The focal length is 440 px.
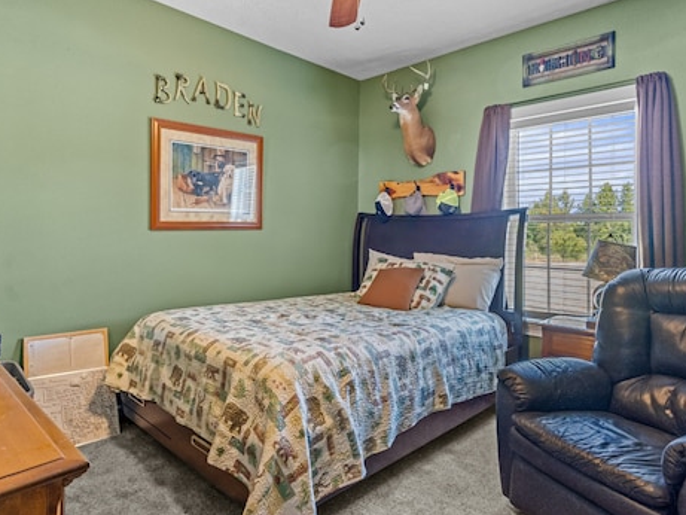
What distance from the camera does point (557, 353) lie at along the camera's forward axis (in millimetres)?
2927

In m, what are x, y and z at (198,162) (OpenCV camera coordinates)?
(-1.10, -0.72, 3.30)

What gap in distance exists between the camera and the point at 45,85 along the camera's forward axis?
2.59 meters

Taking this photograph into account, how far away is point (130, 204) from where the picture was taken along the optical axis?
2983 mm

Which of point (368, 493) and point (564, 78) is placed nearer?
point (368, 493)

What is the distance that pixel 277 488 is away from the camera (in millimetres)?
1696

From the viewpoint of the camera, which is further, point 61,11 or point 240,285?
point 240,285

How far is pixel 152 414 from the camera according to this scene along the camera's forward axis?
2.56m

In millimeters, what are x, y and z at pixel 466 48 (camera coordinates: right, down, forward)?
(1059, -1802, 3751)

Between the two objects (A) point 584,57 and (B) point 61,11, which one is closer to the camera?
(B) point 61,11

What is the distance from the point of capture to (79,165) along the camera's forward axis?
9.02ft

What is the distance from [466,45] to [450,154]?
913mm

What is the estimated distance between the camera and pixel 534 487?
190 cm

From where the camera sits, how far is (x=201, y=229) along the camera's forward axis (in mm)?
3372

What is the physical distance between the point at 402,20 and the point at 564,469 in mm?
3039

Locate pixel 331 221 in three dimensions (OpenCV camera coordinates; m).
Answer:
(-0.12, -0.36, 4.35)

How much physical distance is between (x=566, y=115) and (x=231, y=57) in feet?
8.64

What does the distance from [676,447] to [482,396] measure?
64.3 inches

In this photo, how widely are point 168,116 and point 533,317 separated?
316cm

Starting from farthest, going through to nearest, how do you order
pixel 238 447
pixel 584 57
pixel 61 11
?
pixel 584 57, pixel 61 11, pixel 238 447

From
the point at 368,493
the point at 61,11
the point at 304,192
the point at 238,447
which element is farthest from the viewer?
the point at 304,192

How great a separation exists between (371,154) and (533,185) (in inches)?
64.8

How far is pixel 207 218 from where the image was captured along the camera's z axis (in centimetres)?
339
